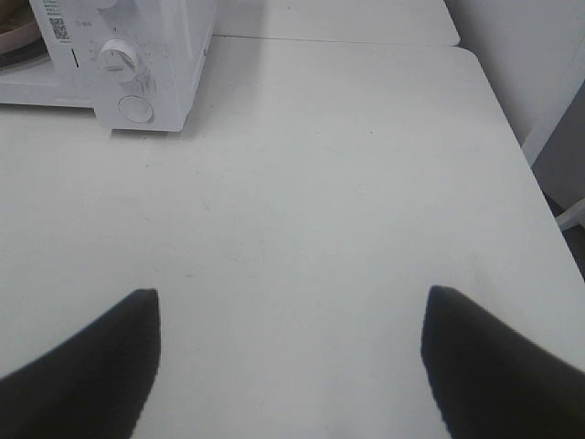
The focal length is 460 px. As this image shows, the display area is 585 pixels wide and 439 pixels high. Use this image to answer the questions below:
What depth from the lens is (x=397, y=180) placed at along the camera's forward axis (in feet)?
1.67

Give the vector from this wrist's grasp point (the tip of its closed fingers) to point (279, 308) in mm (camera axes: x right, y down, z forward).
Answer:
(-11, 61, 277)

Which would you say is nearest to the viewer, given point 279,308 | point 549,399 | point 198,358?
point 549,399

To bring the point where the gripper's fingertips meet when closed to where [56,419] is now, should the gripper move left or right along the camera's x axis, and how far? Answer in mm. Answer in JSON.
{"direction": "left", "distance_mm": 35}

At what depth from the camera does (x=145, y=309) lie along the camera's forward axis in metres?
0.11

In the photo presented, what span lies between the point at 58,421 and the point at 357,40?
0.71 metres

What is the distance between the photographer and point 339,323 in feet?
1.28

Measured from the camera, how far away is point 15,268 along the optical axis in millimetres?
415

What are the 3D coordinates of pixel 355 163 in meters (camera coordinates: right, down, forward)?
(0.073, -0.045, 0.525)

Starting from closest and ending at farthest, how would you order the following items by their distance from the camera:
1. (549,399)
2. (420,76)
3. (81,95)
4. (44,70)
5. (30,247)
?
(549,399) < (30,247) < (81,95) < (44,70) < (420,76)

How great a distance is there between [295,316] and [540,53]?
45.2cm

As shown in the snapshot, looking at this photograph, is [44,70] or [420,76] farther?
[420,76]

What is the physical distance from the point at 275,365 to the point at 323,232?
14.2 centimetres

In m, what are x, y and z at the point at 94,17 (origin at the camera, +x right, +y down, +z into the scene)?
(-0.180, -0.168, 0.421)

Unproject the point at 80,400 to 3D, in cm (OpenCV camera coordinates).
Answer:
(-3.5, 3.3, 7.7)

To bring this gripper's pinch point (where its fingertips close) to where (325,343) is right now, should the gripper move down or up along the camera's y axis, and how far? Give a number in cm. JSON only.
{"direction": "down", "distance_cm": 8.5}

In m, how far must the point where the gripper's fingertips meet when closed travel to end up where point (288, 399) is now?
0.26

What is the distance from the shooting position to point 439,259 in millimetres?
440

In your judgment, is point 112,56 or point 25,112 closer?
point 112,56

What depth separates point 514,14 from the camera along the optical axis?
63.4 centimetres

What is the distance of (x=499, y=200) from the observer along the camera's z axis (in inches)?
19.59

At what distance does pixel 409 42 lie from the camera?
71.1cm

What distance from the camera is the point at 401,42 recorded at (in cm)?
71.0

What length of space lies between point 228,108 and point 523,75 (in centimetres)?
38.9

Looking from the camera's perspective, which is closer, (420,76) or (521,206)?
(521,206)

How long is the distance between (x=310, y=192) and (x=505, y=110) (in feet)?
1.13

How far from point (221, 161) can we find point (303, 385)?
0.26 m
